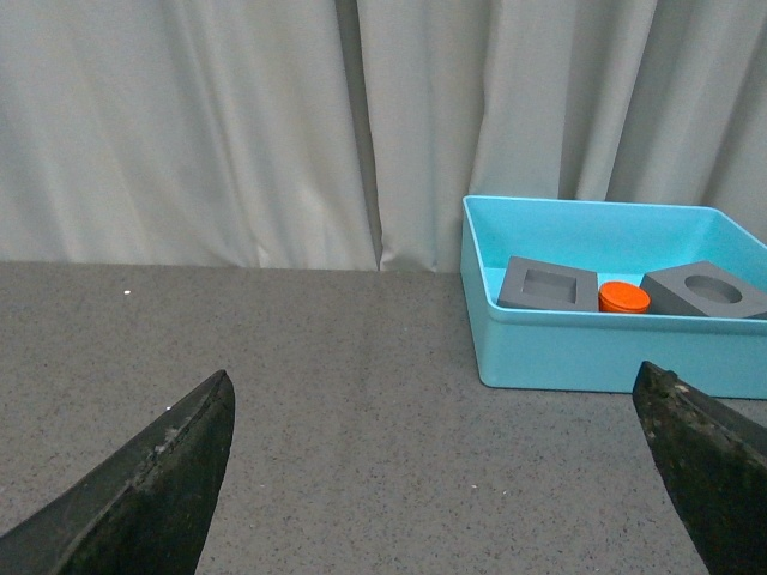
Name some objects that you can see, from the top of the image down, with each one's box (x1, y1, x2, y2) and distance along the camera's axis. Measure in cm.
white curtain: [0, 0, 767, 271], 55.0 cm
light blue bin: [460, 195, 767, 399], 42.9 cm
gray block with square recess: [497, 256, 598, 311], 48.2 cm
gray block with square recess: [641, 261, 767, 319], 49.5 cm
orange cylinder: [598, 282, 651, 314], 47.4 cm

